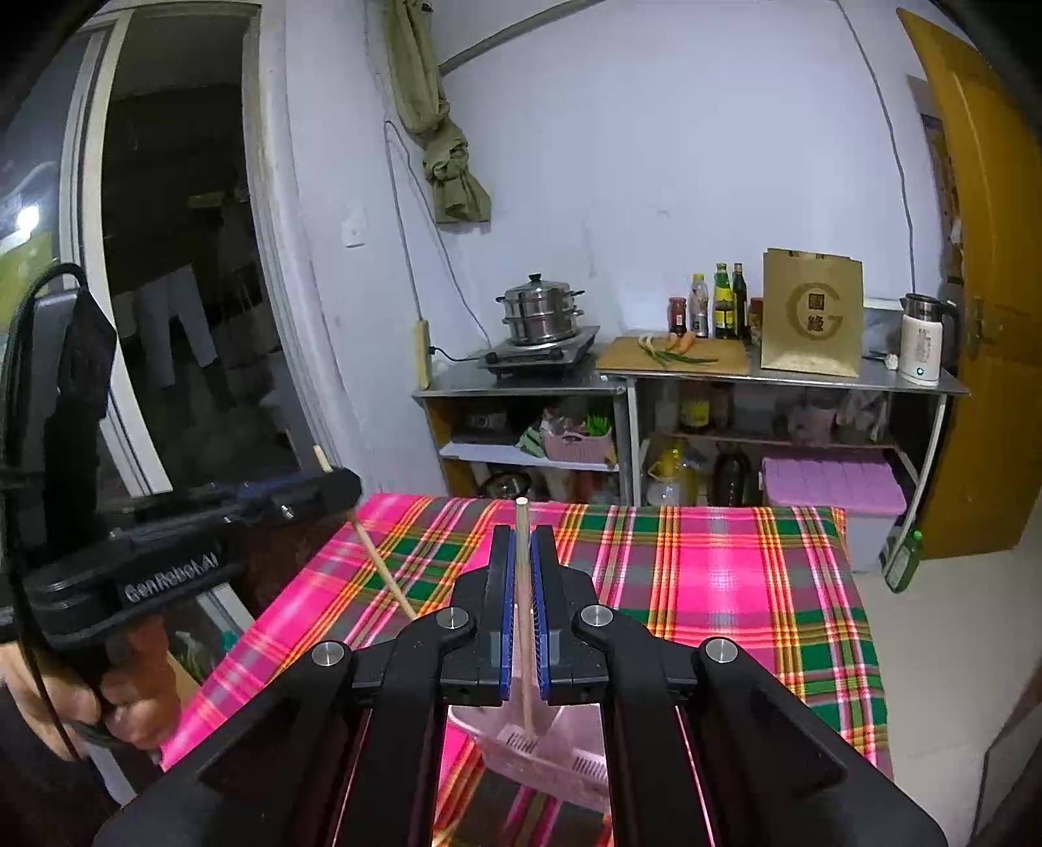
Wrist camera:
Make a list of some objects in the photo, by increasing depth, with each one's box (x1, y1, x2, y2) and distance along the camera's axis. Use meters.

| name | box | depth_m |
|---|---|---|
| brown paper bag | [761, 249, 864, 377] | 0.757 |
| wooden cutting board | [596, 336, 749, 375] | 1.160 |
| green glass bottle | [713, 263, 735, 339] | 1.206 |
| metal steamer pot | [496, 274, 584, 347] | 1.239 |
| gas stove | [482, 326, 599, 375] | 1.244 |
| pink plastic basket | [542, 430, 614, 464] | 1.253 |

